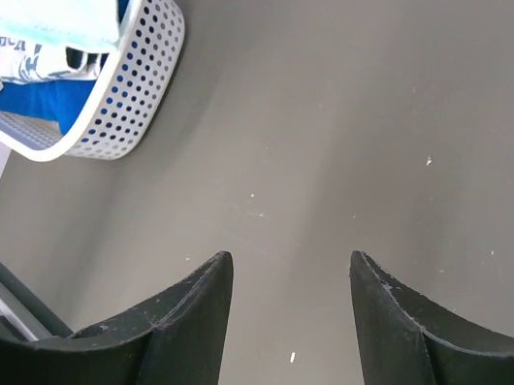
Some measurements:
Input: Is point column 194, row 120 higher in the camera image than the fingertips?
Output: yes
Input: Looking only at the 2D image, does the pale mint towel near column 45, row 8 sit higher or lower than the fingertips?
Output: higher
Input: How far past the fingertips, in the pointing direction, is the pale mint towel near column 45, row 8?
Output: 25.1 cm
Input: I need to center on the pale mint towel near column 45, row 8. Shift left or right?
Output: left
